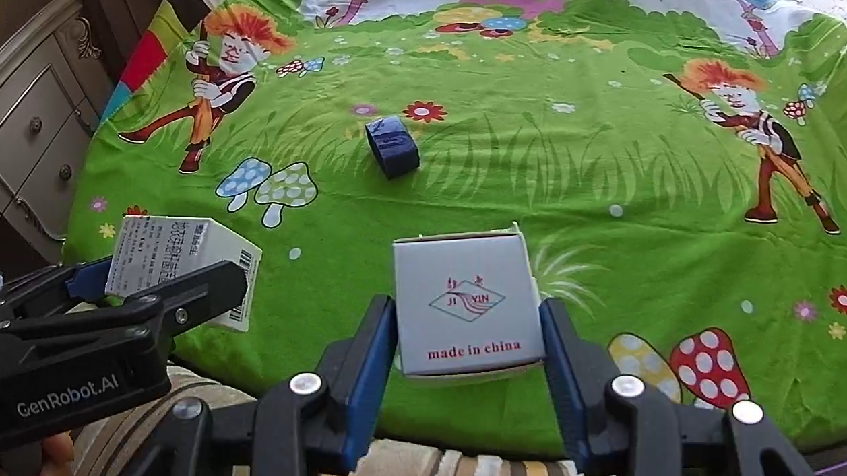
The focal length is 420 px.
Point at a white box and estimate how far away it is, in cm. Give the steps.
Pixel: (467, 300)
Endpoints: (397, 310), (538, 294)
Apparent span = √((538 − 397)² + (310 − 294)²) = 142 px
Actual span ≈ 3.9 cm
Depth = focal length × actual span / apparent span = 420 × 3.9 / 142 = 11.5 cm
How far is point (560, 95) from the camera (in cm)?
38.2
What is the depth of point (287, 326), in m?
0.238
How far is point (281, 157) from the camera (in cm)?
34.0
